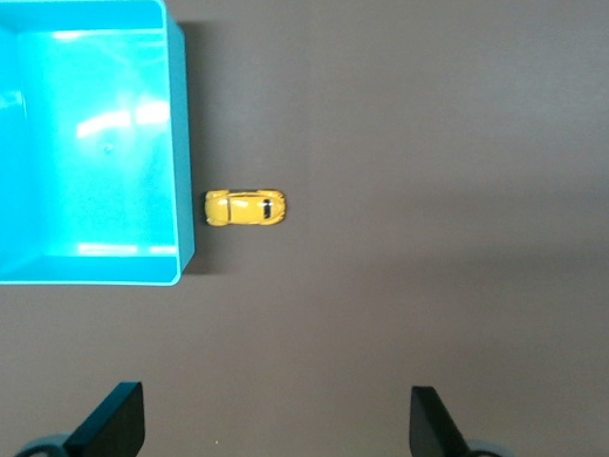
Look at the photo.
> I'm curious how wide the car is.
0.043 m
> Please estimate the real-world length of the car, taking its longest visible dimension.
0.109 m
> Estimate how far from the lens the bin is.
0.546 m
